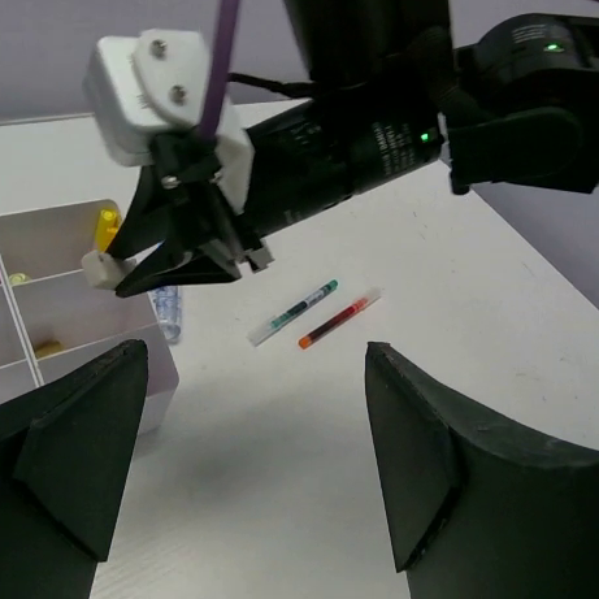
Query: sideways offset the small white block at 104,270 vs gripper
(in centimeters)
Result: 9.5 cm to the left
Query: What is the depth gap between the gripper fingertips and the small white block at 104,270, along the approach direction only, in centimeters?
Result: 12.1 cm
